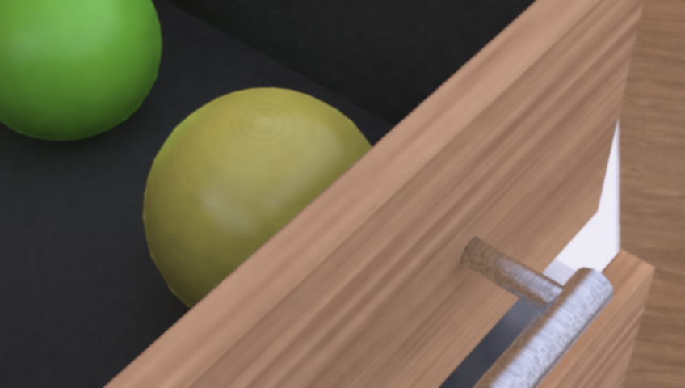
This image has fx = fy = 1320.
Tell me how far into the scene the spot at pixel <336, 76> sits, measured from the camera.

Close to 43.6cm.

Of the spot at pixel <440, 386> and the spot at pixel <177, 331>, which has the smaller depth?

Pretty sure it's the spot at pixel <177, 331>.

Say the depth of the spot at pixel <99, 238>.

It's 39.7cm away.

